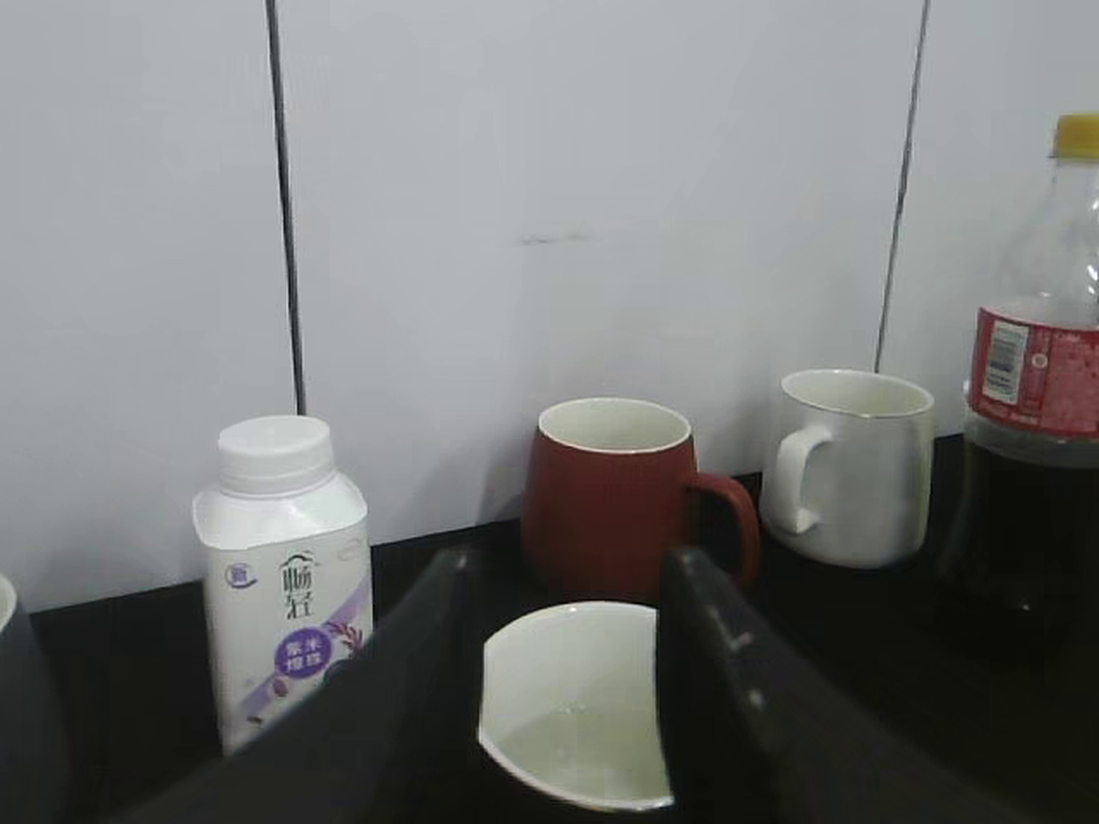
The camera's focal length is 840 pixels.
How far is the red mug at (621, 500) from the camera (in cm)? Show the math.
Real size ≈ 11.1 cm
Opposite edges: (526, 500), (751, 500)
Size in pixels = 751 − 526 = 225 px
Distance = focal length × real size / size in pixels = 840 × 11.1 / 225 = 41.4 cm
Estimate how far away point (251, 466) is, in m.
0.29
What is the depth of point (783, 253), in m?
0.55
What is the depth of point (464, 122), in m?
0.43
